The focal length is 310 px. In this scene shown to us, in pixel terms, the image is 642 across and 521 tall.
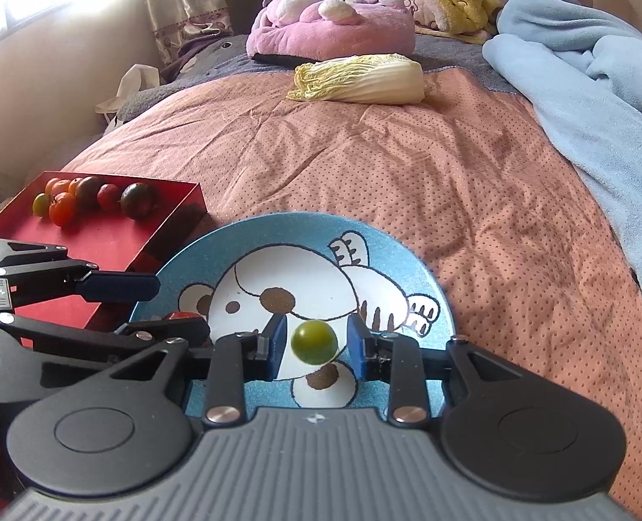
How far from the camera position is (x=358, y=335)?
0.11m

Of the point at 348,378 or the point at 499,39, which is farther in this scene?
the point at 499,39

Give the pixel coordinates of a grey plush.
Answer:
(179,88)

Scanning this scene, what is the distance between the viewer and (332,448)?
1.93 inches

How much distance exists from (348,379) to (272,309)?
7.3cm

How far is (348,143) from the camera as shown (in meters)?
0.34

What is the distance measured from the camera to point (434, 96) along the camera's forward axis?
1.359ft

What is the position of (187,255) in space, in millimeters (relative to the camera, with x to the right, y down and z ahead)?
(-99, -3, 222)

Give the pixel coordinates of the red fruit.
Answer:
[179,316]

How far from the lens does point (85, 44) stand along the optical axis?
0.83 m

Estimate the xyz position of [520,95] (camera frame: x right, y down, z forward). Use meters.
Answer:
(0.380, -0.307, 0.448)

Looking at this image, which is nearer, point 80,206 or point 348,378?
point 348,378

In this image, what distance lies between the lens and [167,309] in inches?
8.01

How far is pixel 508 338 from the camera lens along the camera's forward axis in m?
0.18

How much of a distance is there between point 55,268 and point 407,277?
214 mm

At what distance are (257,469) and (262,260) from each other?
0.672 feet

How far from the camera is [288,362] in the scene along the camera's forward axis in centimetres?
19.0

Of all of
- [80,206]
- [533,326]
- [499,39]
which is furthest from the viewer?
[499,39]

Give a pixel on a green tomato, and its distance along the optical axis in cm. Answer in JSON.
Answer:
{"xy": [315, 342], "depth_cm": 13.9}

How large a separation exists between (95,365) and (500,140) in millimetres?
429

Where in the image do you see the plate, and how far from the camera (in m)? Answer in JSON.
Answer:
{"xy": [407, 256], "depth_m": 0.208}
